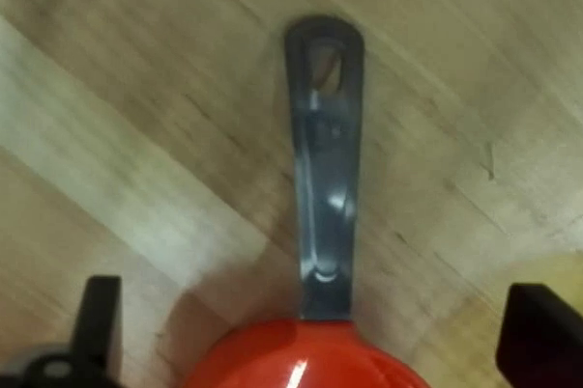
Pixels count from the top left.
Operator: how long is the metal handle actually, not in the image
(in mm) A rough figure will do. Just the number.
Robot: 76
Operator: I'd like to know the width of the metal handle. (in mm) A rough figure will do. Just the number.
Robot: 15
